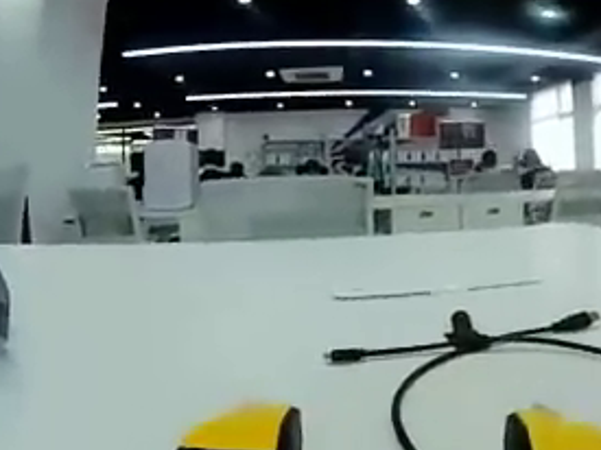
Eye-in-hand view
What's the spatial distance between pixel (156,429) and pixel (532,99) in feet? 20
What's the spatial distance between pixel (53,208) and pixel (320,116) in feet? 11
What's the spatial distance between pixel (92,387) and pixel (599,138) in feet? 21
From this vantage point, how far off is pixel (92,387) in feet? 1
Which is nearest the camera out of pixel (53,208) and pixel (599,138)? pixel (53,208)
